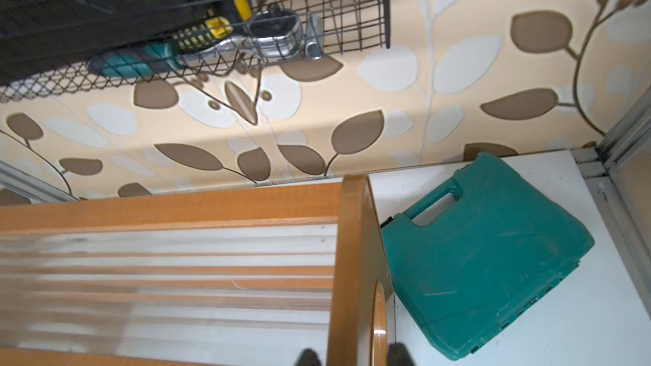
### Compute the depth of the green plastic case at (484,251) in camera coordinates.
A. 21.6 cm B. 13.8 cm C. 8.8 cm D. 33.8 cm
D

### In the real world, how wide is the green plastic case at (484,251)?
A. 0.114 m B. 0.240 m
B

